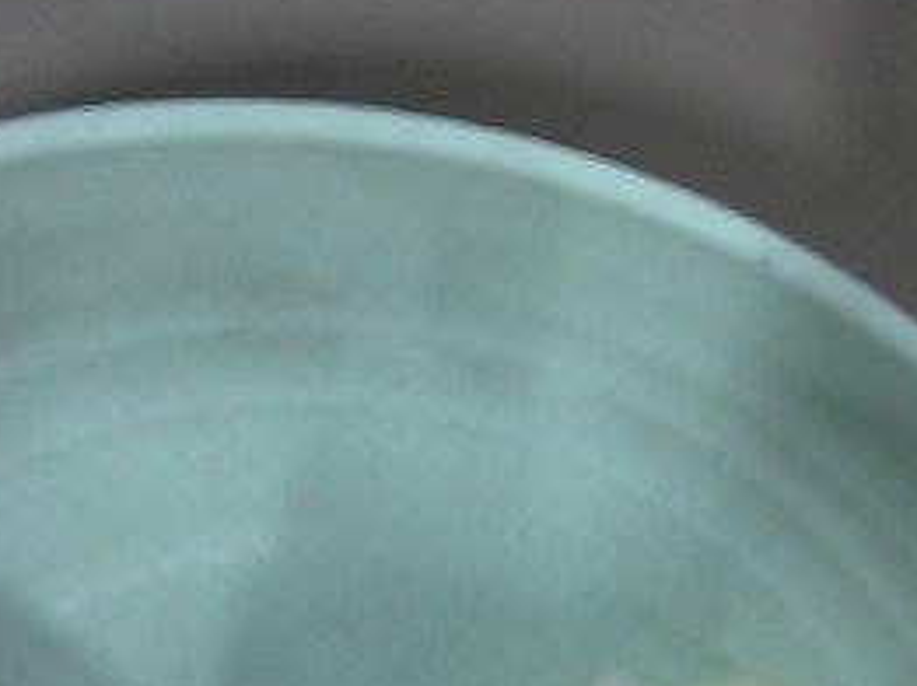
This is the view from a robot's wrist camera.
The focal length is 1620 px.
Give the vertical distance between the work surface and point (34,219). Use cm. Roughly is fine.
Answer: It's 2 cm up.
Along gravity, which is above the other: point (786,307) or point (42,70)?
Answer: Point (786,307) is higher.
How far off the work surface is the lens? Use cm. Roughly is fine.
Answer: It's 17 cm up.
